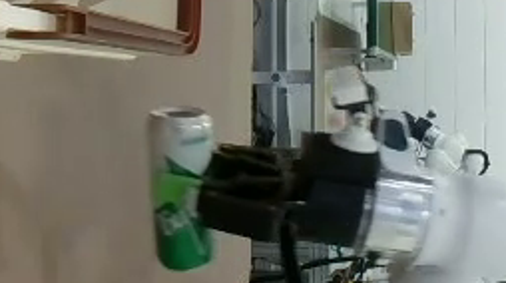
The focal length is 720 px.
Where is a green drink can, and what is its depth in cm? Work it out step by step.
Pixel: (182, 136)
Edge pixels: (179, 107), (189, 267)
Size in pixels = sqrt((189 - 179)^2 + (267 - 107)^2) = 160 px
True size: about 13.5 cm
Distance = focal length * true size / size in pixels = 720 * 13.5 / 160 = 60.8 cm
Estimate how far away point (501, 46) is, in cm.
449.7
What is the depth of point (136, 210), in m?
0.779
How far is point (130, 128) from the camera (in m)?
0.763
